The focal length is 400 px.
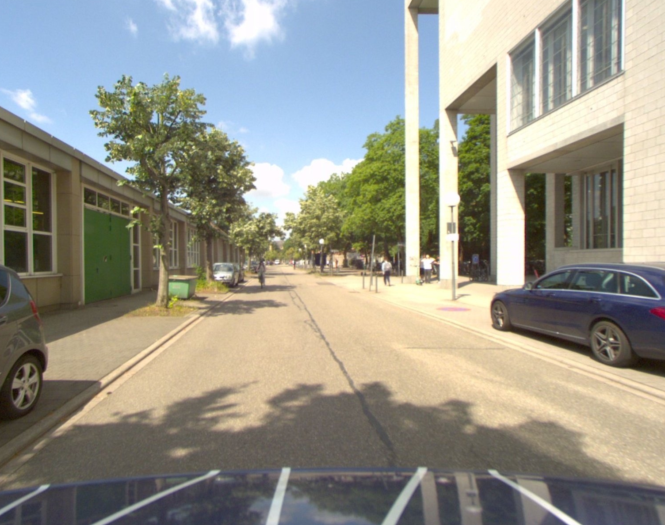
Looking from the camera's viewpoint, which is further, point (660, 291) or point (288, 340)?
point (288, 340)

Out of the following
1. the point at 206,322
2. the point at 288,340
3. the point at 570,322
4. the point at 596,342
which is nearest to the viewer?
the point at 596,342

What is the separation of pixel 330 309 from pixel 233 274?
35.4 ft

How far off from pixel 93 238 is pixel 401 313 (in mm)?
11113

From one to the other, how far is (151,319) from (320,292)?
37.6 feet

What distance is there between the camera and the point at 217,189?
18523 mm

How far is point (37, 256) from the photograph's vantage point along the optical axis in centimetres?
1085

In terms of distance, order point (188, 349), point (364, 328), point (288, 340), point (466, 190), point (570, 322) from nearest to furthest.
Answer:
point (570, 322) < point (188, 349) < point (288, 340) < point (364, 328) < point (466, 190)

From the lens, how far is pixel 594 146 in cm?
1212

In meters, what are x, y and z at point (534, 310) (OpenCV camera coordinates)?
(3.53, 0.87, 7.68)

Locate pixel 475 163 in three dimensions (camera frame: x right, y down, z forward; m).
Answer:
(12.25, -8.73, 37.39)

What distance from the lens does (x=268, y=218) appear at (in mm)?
45119

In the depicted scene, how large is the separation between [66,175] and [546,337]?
42.0 feet

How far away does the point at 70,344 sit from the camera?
23.8 feet

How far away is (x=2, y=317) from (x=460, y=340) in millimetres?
7809

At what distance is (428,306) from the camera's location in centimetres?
1489

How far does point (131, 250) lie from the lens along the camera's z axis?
1753 cm

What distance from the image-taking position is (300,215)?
46254 mm

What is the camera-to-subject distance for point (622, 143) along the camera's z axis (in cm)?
1191

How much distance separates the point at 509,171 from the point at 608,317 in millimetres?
10359

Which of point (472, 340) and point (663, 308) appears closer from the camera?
point (663, 308)

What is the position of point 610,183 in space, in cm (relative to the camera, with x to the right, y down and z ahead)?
(928, -268, 1497)

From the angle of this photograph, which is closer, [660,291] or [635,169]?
[660,291]
